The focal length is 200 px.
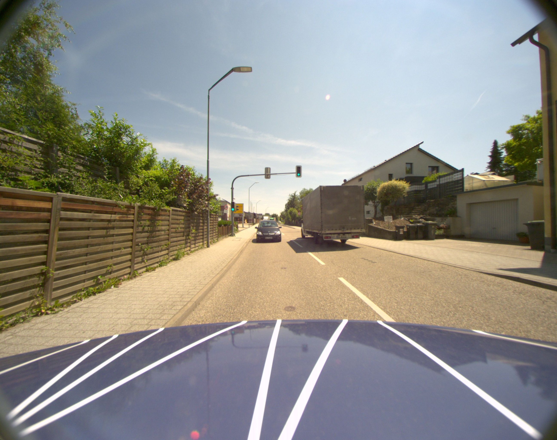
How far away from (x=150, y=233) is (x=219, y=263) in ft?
8.46

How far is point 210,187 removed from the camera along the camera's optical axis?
36.4 ft

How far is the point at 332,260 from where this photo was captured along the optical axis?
7.89m

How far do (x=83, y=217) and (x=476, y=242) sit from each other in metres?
16.2

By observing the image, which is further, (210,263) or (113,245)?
(210,263)

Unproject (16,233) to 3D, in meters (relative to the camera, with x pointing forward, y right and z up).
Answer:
(2.61, -3.50, -0.15)

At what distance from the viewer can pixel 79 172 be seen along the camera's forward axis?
4.89 metres

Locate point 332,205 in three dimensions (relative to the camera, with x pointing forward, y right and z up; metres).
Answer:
(9.29, 2.52, 0.79)

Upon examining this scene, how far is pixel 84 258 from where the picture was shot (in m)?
3.57

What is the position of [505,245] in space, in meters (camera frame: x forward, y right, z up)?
(9.65, 11.12, -1.14)

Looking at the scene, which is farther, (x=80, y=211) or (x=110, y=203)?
(x=110, y=203)

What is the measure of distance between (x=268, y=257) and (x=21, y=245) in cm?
702

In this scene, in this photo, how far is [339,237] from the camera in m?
10.8

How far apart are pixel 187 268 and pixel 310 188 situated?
231 ft

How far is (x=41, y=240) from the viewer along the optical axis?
2.88 metres

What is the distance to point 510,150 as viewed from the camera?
17.1 metres

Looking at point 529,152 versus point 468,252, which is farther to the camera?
point 529,152

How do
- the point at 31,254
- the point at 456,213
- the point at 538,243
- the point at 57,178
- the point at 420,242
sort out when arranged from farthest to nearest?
the point at 456,213, the point at 420,242, the point at 538,243, the point at 57,178, the point at 31,254

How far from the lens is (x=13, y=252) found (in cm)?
258

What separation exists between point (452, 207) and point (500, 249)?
5.27 m

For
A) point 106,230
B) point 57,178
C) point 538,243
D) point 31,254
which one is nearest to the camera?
point 31,254

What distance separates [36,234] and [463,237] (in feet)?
57.4

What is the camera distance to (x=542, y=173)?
6.76 metres
